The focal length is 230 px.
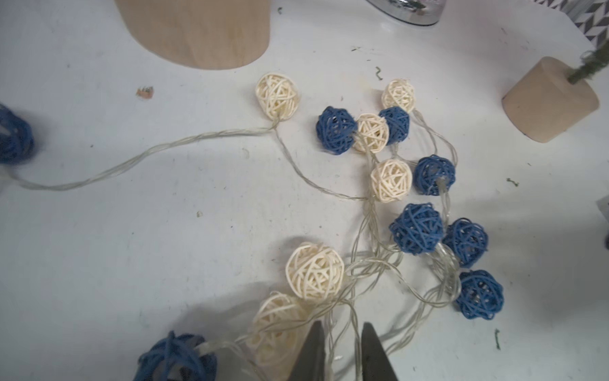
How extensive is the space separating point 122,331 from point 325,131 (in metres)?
0.15

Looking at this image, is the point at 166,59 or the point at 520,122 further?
the point at 520,122

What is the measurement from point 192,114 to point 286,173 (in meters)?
0.08

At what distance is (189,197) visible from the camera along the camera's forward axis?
5.69 inches

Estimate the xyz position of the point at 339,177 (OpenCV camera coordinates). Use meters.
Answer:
(0.028, -0.009, 0.173)

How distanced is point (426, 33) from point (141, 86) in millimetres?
342

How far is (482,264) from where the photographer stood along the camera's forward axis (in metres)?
0.17

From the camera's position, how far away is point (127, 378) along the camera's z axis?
10.5 cm

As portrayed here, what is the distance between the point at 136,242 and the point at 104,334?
0.131 feet

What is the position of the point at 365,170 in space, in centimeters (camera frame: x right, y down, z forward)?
(4.9, -1.5, 18.0)

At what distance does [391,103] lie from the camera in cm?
20.4

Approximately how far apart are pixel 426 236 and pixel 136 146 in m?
0.19

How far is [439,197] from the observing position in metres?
0.18

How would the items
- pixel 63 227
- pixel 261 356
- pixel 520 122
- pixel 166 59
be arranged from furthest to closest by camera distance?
pixel 520 122, pixel 166 59, pixel 63 227, pixel 261 356

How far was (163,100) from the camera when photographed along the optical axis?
0.560 feet

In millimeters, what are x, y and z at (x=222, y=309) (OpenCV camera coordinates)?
(-42, 58, 122)

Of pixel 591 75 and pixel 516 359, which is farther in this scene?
pixel 591 75

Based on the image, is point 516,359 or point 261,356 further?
point 516,359

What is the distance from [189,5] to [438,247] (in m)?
0.22

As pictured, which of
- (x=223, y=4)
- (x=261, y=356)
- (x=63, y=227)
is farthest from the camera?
(x=223, y=4)

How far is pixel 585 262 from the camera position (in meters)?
0.19

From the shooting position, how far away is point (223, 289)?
127mm

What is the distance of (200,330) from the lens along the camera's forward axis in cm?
11.7
